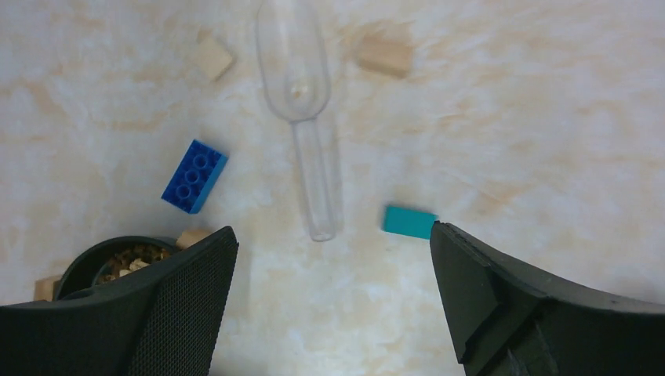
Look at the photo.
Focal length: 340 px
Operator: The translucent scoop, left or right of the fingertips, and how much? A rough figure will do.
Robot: 5 centimeters left
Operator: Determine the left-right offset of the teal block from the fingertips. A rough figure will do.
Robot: 7 centimeters right
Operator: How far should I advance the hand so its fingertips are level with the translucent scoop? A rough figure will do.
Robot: 26 centimeters
